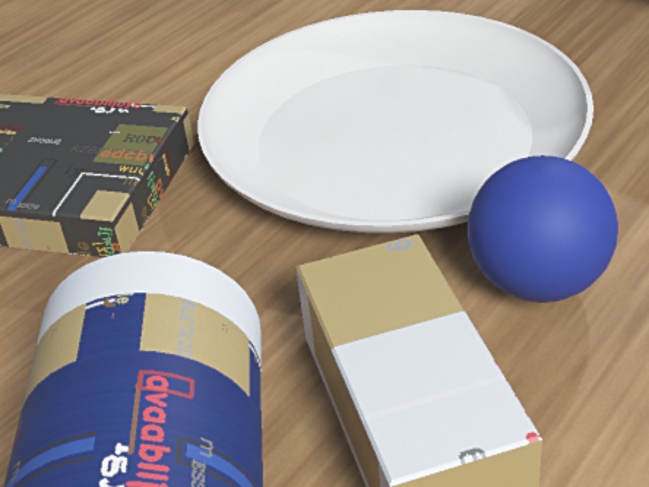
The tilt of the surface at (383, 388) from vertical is 90°.
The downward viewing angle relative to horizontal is 40°.
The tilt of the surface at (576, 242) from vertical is 27°.
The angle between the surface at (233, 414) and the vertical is 32°.
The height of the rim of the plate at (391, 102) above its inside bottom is 1.4 centimeters.
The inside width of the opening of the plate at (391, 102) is 13.7 centimeters.
